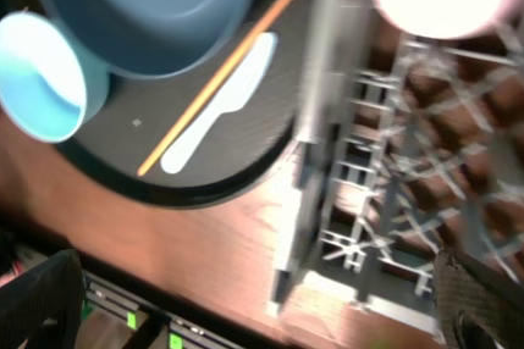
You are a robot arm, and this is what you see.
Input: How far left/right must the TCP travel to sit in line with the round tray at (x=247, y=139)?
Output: left: 12 millimeters
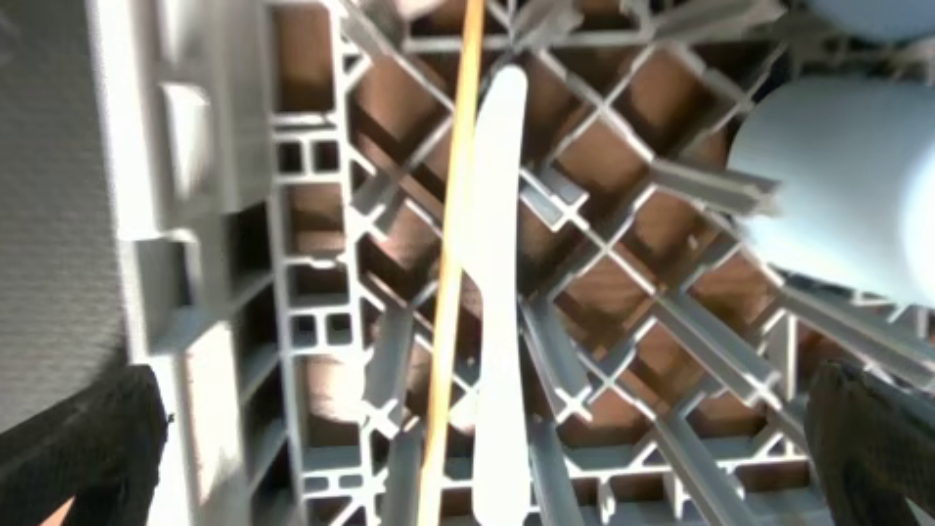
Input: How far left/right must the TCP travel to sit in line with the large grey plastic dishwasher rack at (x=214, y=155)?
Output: left: 82 millimeters
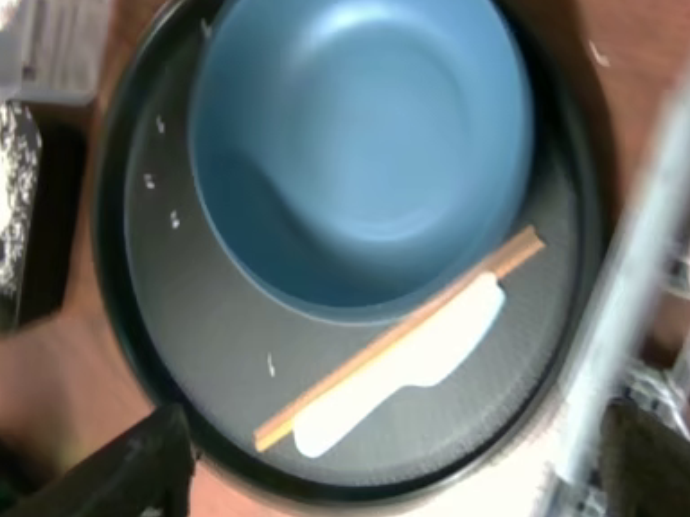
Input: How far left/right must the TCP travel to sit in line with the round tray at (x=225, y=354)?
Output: left: 118 millimeters
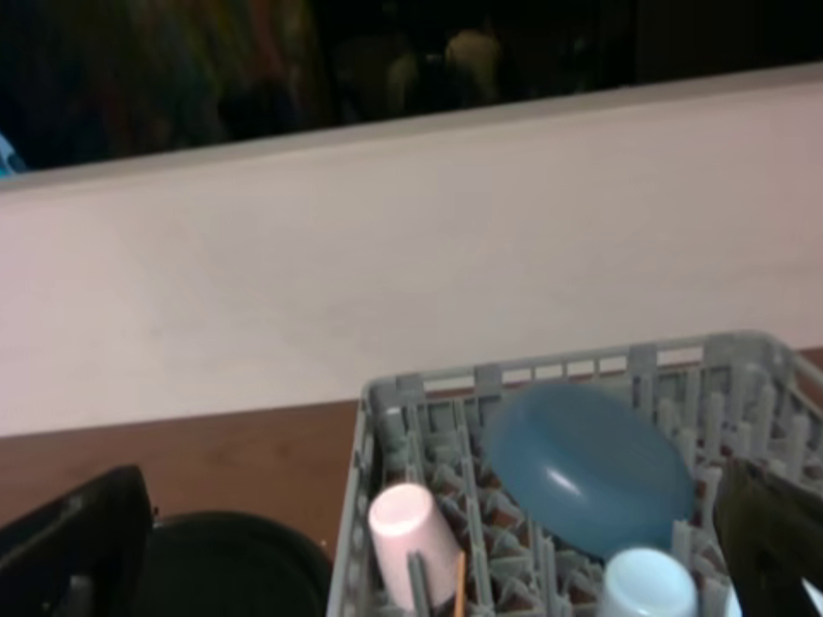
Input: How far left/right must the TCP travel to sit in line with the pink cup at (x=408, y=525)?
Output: left: 21 millimeters
